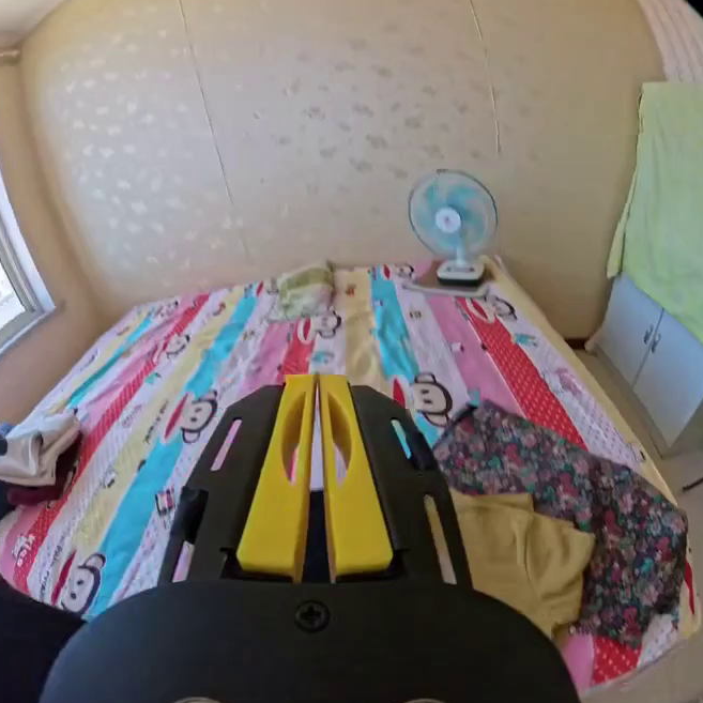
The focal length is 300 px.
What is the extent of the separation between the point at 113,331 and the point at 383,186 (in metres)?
1.79

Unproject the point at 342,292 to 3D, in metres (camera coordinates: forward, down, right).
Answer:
(1.372, -0.271, -0.036)

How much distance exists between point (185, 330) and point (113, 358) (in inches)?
16.47

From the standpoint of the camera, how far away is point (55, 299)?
143.3 cm

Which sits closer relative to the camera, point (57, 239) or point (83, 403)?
point (83, 403)

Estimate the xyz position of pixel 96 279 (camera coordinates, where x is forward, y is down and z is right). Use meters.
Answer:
(1.691, -0.596, -1.856)

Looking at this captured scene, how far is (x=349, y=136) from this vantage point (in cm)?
128.1

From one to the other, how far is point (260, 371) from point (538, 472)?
852 mm

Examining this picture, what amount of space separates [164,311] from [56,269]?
1037 millimetres

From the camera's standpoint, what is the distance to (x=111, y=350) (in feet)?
4.26

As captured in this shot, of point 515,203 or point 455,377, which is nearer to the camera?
point 455,377

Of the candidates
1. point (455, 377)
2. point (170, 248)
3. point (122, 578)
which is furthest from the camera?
point (170, 248)

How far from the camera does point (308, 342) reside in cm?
108.7

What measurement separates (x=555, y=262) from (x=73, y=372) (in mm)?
2771

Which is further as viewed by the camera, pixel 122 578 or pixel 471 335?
pixel 471 335

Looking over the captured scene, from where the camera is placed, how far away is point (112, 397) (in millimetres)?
949

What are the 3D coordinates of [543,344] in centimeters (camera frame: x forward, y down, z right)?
(85.3, -3.6, 60.5)

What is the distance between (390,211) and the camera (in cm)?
147.5

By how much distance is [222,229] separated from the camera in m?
1.54

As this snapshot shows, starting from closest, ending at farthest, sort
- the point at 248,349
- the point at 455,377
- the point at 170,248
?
1. the point at 455,377
2. the point at 248,349
3. the point at 170,248

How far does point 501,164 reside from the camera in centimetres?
128.4

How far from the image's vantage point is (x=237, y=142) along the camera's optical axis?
50.75 inches

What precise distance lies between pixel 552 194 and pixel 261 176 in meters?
1.54
